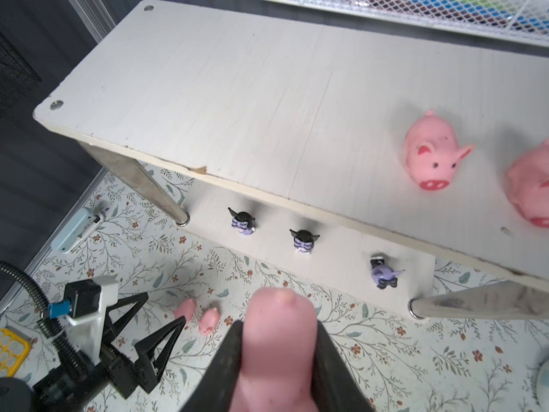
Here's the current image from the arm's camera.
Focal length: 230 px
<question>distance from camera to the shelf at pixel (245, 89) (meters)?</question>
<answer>Maybe 0.214 meters.</answer>
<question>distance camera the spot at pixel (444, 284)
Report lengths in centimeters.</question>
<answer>That's 45.2 centimeters.</answer>
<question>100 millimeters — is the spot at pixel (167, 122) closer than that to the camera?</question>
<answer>No</answer>
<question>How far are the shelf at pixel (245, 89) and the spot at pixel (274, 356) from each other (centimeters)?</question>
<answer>It comes to 20.4 centimeters.</answer>
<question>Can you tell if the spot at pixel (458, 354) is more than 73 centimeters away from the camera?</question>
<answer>No</answer>
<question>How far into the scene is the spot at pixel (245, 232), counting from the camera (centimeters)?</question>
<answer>It's roughly 44.3 centimeters from the lens.</answer>
